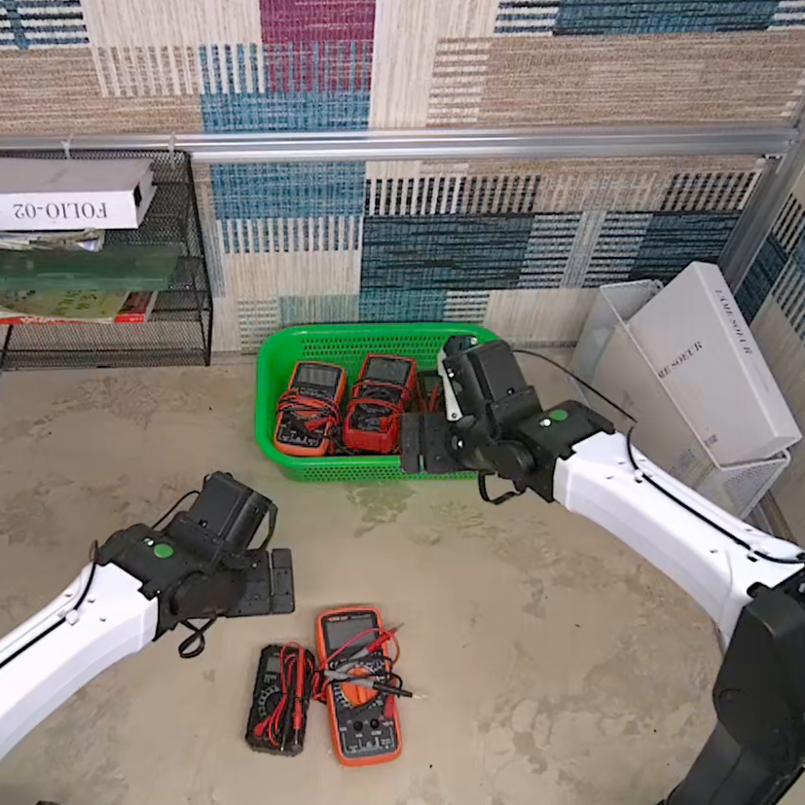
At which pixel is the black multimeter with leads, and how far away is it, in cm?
(286, 676), 85.4 cm
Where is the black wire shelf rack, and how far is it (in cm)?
(141, 298), 106.1 cm
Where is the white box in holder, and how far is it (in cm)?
(695, 344), 95.9 cm
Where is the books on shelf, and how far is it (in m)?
(9, 285), 0.942 m
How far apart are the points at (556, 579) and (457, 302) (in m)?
0.471
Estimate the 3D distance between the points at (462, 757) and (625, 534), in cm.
40.0
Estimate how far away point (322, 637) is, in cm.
87.7
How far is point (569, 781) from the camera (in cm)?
82.2
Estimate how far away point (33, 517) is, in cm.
104.4
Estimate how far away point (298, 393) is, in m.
1.081
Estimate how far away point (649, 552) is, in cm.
55.1
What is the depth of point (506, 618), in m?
0.946
